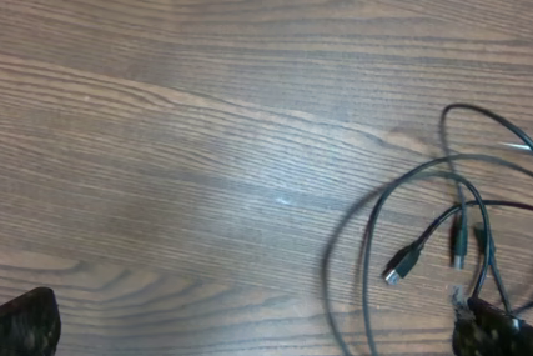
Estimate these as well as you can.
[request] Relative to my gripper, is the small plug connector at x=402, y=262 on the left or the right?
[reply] right
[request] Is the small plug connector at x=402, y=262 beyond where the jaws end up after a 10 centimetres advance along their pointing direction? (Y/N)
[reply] Y
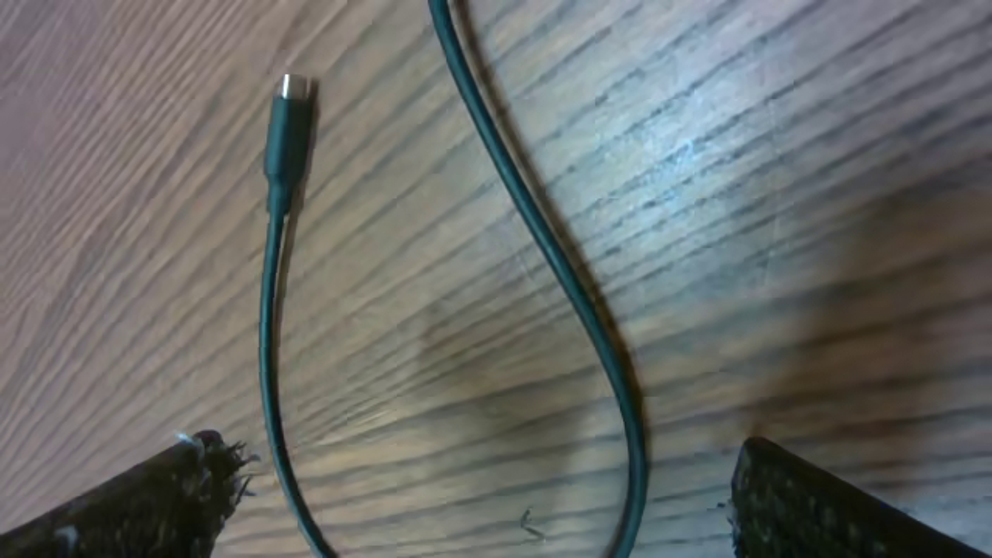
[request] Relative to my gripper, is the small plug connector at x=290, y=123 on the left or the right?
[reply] left
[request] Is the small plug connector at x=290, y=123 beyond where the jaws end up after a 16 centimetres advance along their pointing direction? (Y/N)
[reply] N
